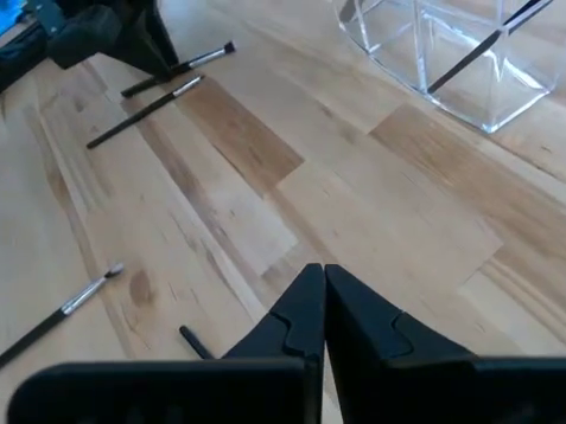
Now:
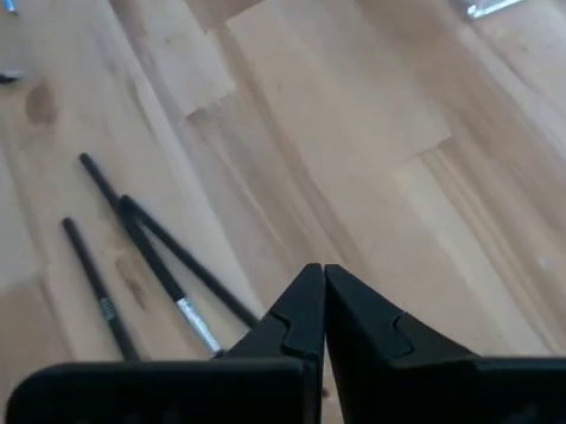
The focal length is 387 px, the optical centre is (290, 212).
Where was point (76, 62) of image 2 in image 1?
[164, 246]
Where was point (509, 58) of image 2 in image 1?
[535, 159]
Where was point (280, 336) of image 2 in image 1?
on the gripper
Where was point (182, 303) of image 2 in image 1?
out of view
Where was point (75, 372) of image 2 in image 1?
on the gripper
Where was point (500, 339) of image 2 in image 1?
out of view
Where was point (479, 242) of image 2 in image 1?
out of view
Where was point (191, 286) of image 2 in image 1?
out of view
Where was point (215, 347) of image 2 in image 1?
out of view
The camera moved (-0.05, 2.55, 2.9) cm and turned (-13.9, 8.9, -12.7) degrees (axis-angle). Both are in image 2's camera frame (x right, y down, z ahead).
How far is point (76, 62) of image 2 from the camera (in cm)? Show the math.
In image 1: (164, 246)
Lens distortion: small
Corrected for the turn = (164, 246) rotated by (13.9, -8.9, 12.7) degrees = (97, 113)
Disparity in y = 113 - 62 = 51 px
Pixels from centre = 113 - 212 = -99 px
Depth = (focal length * move down - pixels from centre * move ahead) / disparity = (387 * 2.55 - (-99) * 2.9) / 51 = (986.85 - (-287.1)) / 51 = 1273.95 / 51 = 25.0 cm
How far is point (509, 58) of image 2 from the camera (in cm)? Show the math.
In image 1: (535, 159)
Lens distortion: small
Corrected for the turn = (535, 159) rotated by (13.9, -8.9, 12.7) degrees = (482, 116)
Disparity in y = 116 - 58 = 58 px
Pixels from centre = 116 - 212 = -96 px
Depth = (focal length * move down - pixels from centre * move ahead) / disparity = (387 * 2.55 - (-96) * 2.9) / 58 = (986.85 - (-278.4)) / 58 = 1265.25 / 58 = 21.8 cm
